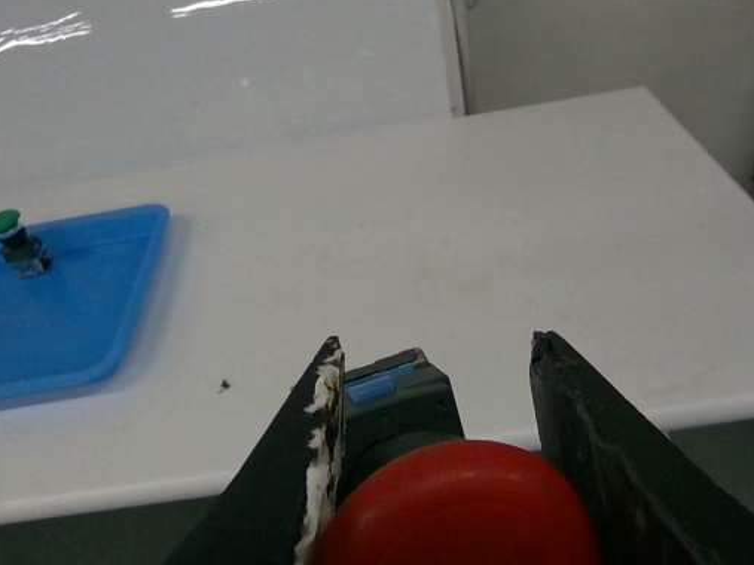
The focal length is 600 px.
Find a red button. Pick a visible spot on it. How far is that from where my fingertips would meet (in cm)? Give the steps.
Where the fingertips would meet: pixel (440, 357), depth ≈ 10.0 cm
Red button: pixel (458, 507), depth ≈ 6.6 cm
Ahead = object depth - fingertip depth = 6.6 - 10.0 = -3.4 cm
Right of the fingertips ≈ -0.1 cm
Down from the fingertips ≈ 0.9 cm
Distance = √(ahead² + right² + down²) = √((-3.4)² + (-0.1)² + 0.9²) = 3.5 cm
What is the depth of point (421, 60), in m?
0.808
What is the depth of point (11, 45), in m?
0.786
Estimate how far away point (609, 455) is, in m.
0.072
